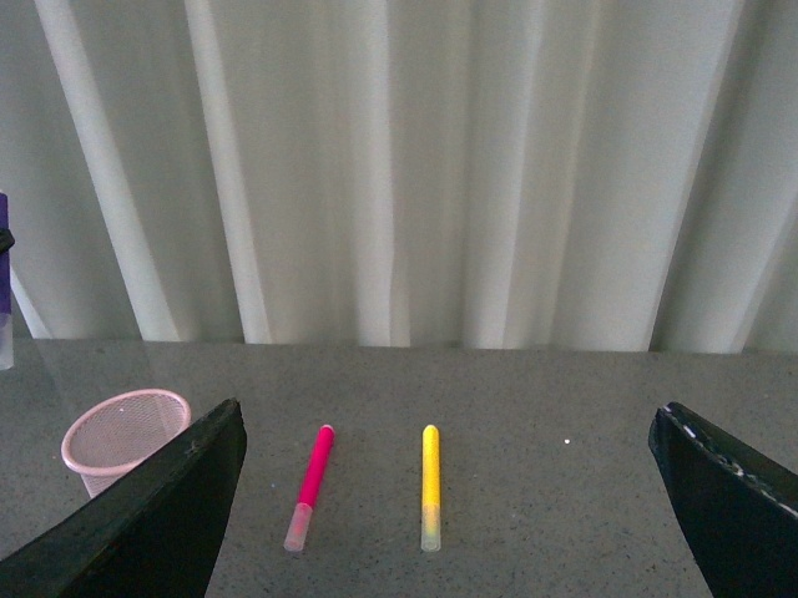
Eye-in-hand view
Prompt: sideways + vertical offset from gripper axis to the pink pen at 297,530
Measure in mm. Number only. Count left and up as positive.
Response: (92, -294)

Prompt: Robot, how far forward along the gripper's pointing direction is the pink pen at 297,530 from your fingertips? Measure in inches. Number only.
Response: 7.2

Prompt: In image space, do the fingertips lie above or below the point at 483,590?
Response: above

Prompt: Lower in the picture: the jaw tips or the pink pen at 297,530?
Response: the pink pen at 297,530

